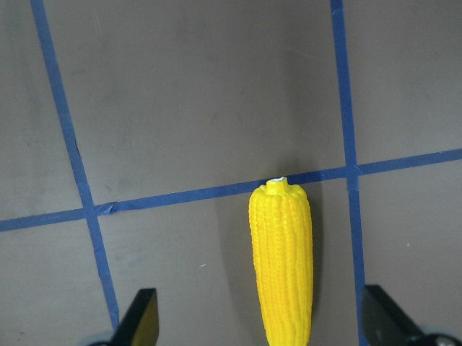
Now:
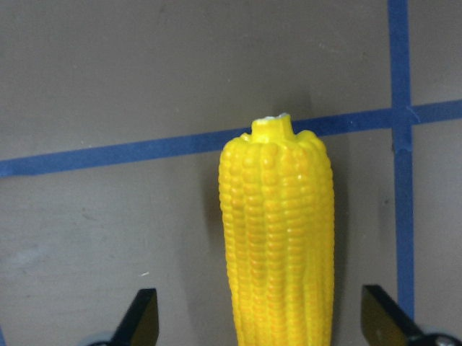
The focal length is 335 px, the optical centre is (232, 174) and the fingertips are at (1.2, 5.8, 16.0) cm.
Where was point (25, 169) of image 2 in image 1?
[135, 205]
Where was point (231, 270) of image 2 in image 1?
[256, 261]
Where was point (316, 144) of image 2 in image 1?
[300, 193]
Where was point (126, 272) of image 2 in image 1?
[192, 264]
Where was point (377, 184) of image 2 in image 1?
[339, 211]
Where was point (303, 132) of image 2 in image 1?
[294, 186]
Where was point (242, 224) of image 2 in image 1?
[263, 236]
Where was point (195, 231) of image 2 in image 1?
[233, 240]
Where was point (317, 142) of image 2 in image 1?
[301, 192]
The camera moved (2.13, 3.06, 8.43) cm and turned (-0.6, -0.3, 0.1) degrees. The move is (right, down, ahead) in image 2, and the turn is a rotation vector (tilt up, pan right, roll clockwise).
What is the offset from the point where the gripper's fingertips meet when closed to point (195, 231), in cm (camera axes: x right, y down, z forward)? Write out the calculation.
In image 1: (233, 240)
Lens distortion: small
With the camera's turn undone = (233, 240) rotated by (0.6, 0.3, -0.1) degrees = (235, 236)
Disparity in x = 235 - 195 = 40 px
Pixels from centre = 235 - 232 = 3 px
Depth = (focal length · move right - pixels from centre · move ahead) / disparity = (335 · 2.13 - 3 · 8.43) / 40 = (713.55 - 25.29) / 40 = 688.26 / 40 = 17.2 cm
Right of the camera = (x - centre x) · depth / focal length = (195 - 232) · 17.2 / 335 = -1.9 cm
Down from the camera = (y - centre y) · depth / focal length = (231 - 174) · 17.2 / 335 = 2.9 cm
Offset = (right, down, depth) - fingertips = (-1.9, 2.9, 17.2) - (1.2, 5.8, 16.0) = (-3.1, -2.9, 1.2) cm
Would closing now pinch that exact spot? no
